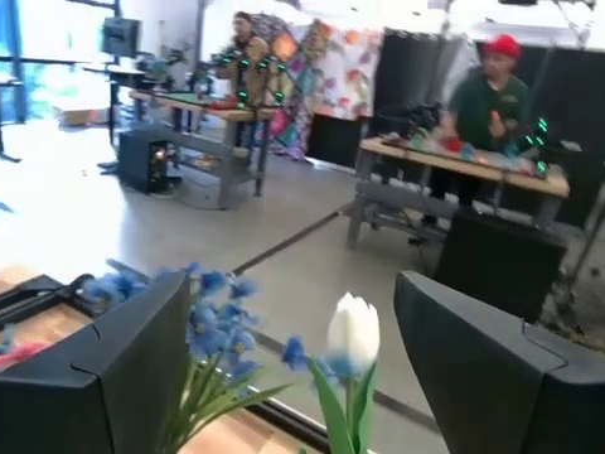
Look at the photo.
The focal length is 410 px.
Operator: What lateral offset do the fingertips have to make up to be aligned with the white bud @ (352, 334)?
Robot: 4.6 centimeters to the right.
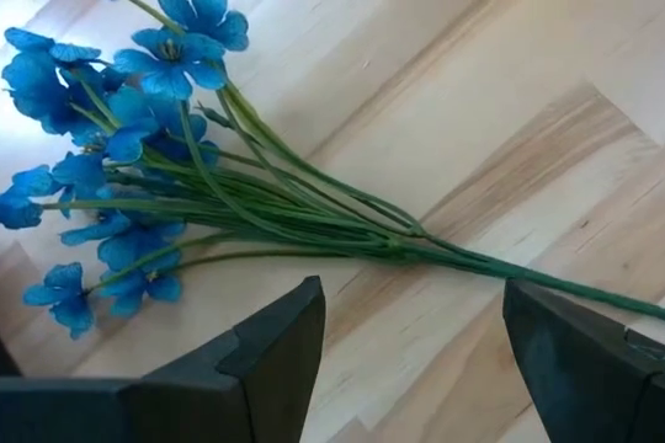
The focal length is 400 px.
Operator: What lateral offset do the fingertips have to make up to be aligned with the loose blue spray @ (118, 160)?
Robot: 10.6 centimeters to the left.
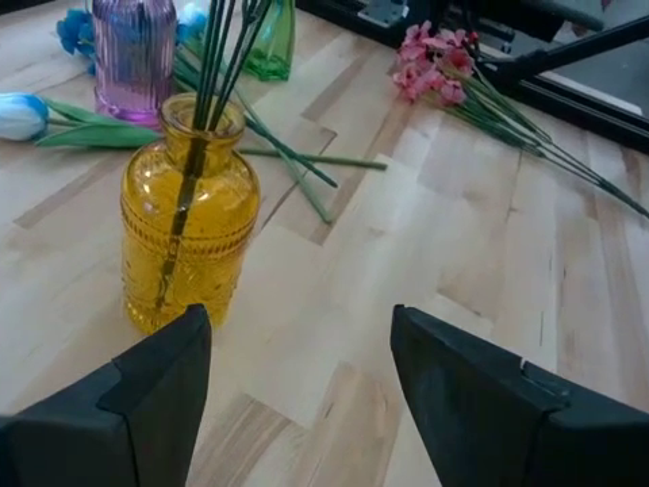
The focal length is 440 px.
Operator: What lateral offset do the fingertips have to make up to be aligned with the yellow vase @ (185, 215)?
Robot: 4.4 centimeters to the left.
